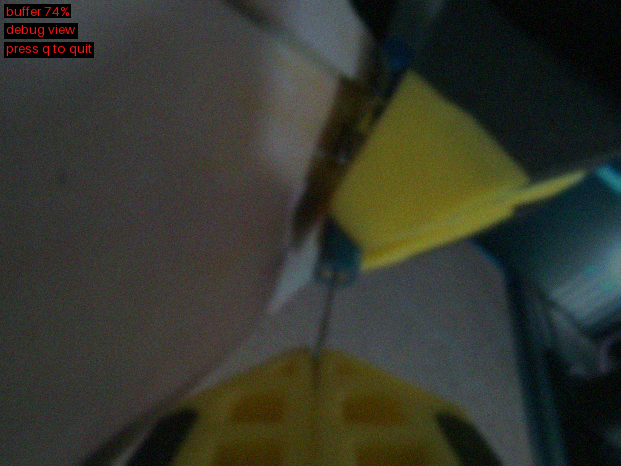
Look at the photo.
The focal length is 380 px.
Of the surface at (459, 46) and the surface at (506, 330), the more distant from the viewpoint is the surface at (506, 330).
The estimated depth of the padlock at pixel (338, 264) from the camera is 90 mm.
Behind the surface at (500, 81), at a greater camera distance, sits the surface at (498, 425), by 219 mm.
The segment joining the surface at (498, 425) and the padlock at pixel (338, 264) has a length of 299 mm.
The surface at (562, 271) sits 645 mm from the camera.
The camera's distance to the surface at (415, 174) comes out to 82 mm.
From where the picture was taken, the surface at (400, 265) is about 404 mm away.
